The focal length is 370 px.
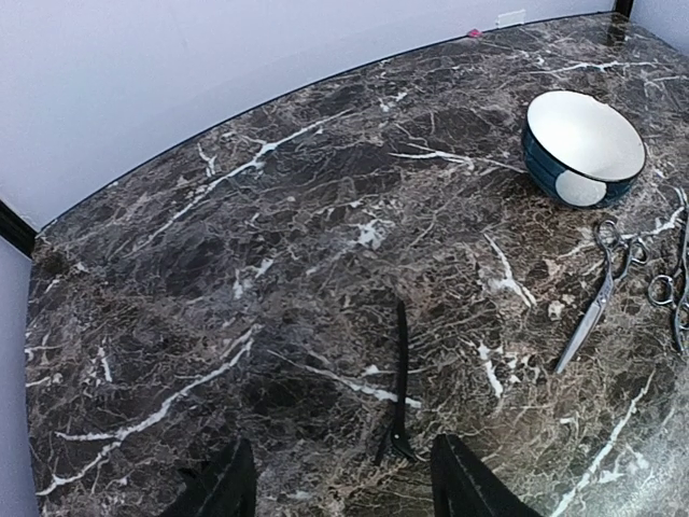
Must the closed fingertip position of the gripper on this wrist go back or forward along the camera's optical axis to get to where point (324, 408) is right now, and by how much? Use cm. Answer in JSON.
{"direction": "forward", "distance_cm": 14.6}

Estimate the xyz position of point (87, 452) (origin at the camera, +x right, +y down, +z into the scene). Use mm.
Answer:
(-217, 169, 243)

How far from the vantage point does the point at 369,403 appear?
23.4cm

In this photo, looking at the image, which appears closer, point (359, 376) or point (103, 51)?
point (359, 376)

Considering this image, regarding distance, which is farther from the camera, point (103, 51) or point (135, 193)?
point (135, 193)

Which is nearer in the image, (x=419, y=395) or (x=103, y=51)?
(x=419, y=395)

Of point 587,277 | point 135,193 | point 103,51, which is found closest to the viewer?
point 587,277

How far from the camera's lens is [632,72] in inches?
14.43

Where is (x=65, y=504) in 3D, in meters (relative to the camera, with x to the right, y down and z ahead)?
(-0.243, 0.220, 0.218)

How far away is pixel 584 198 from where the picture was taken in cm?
23.8

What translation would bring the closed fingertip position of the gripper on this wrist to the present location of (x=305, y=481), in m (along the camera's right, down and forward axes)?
(-0.022, 0.093, 0.121)

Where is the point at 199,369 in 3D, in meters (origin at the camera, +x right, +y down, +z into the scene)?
(-0.106, 0.086, 0.268)

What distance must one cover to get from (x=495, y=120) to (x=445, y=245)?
0.171 metres

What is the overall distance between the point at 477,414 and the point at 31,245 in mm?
609

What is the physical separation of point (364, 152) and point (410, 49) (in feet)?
0.798

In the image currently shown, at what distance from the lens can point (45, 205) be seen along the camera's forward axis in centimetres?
41.6

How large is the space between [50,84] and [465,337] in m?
0.496

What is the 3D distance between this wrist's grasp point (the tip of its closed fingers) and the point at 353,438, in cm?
14.7

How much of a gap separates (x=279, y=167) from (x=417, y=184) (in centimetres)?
13.9

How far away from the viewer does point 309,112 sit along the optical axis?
402 millimetres

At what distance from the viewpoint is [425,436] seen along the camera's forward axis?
8.50 inches

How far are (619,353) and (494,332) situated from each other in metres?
0.103

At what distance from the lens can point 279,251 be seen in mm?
311

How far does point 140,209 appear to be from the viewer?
376 millimetres

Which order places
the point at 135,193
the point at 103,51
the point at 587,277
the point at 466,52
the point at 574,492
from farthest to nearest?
the point at 466,52, the point at 135,193, the point at 103,51, the point at 587,277, the point at 574,492

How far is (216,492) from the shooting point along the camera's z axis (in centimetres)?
6.4

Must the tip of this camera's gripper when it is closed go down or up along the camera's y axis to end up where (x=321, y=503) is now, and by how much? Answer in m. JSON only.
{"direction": "down", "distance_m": 0.104}
